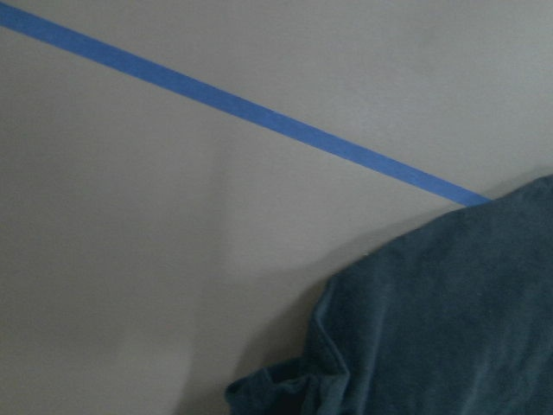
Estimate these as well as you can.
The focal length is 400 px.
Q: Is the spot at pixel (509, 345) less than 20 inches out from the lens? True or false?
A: True.
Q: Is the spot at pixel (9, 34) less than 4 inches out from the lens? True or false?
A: False.
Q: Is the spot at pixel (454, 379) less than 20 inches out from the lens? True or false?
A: True.
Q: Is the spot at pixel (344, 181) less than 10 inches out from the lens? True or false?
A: True.
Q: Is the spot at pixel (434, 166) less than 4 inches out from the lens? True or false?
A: False.
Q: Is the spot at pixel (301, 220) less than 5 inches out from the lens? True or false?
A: False.
